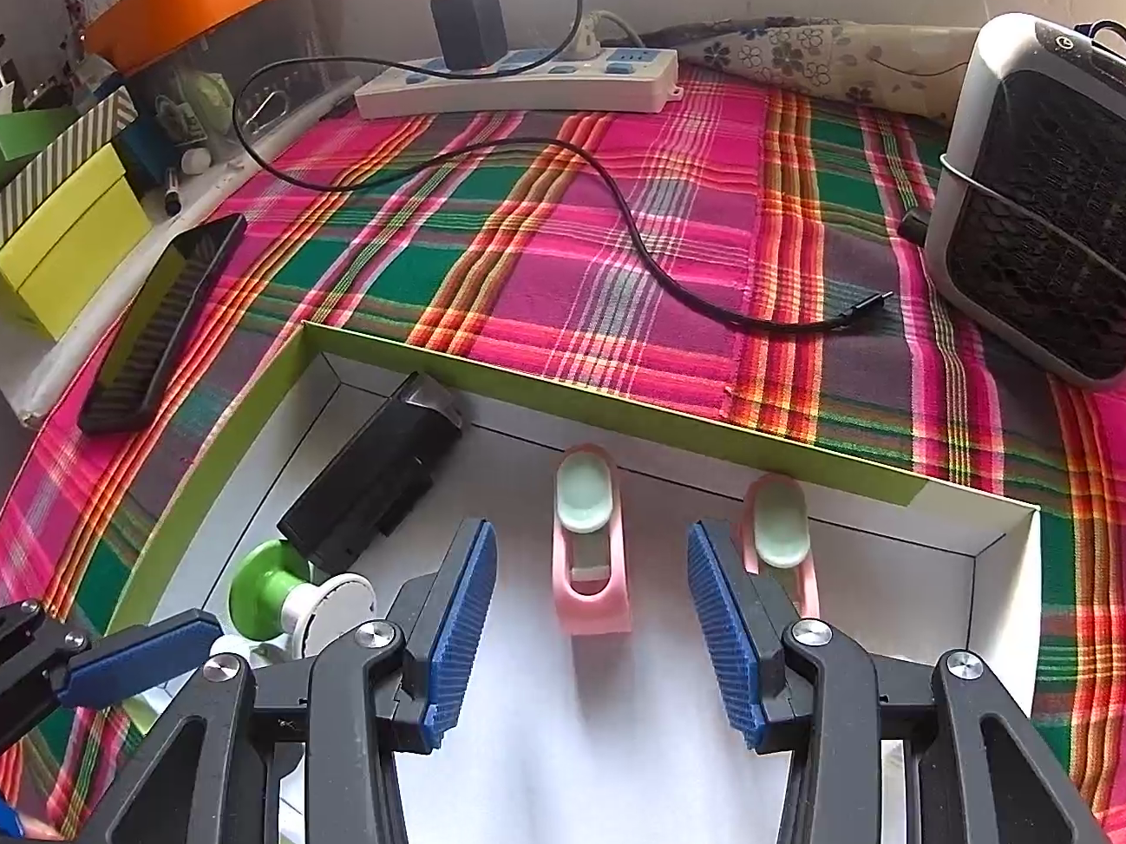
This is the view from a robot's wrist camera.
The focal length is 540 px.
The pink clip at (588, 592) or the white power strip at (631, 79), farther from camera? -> the white power strip
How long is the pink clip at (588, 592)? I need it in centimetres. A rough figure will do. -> 5 centimeters
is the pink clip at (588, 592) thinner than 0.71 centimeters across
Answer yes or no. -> no
